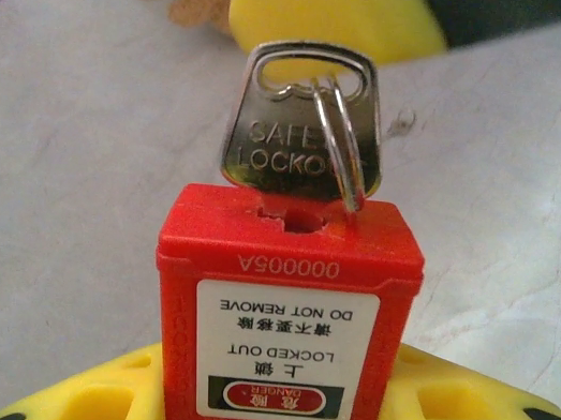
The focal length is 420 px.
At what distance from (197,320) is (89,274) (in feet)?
0.749

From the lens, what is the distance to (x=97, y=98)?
1.186 feet

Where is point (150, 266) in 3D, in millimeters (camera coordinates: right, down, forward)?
(-82, 36, 265)

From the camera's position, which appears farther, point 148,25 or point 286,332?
point 148,25

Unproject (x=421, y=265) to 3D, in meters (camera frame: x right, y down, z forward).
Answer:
(0.020, 0.008, 0.059)

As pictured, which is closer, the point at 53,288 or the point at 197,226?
the point at 197,226

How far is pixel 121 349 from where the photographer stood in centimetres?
23.4

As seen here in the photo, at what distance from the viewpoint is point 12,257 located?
0.887 feet

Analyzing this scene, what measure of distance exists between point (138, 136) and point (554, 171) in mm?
311

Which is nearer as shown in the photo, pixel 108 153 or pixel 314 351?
pixel 314 351

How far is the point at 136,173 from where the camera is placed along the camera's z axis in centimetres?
31.0

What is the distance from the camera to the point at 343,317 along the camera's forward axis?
62mm

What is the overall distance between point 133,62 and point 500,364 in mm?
376

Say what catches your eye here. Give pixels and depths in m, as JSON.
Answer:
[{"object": "red padlock", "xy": [290, 325], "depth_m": 0.062}, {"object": "key", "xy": [300, 132], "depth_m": 0.062}]

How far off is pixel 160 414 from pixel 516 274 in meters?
0.251

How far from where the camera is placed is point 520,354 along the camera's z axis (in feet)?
0.753

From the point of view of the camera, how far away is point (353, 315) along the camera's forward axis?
0.201 feet

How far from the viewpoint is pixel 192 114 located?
13.63 inches
